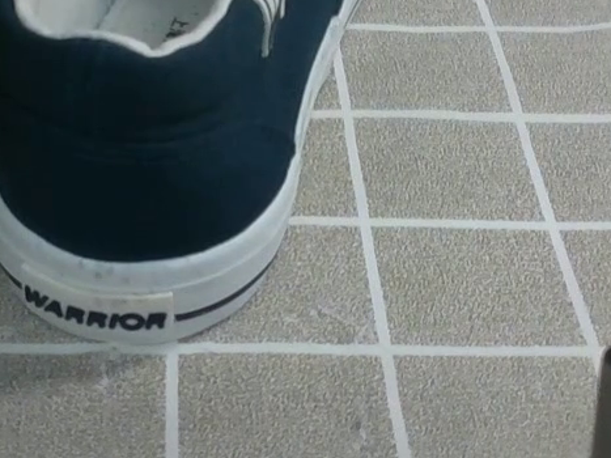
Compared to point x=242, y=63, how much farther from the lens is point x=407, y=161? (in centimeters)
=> ~9.5 cm
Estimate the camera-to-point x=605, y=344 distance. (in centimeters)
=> ~28.5 cm
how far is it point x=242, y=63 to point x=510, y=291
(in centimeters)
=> ~10.2 cm
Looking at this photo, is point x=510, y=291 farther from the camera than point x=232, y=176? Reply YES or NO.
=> YES
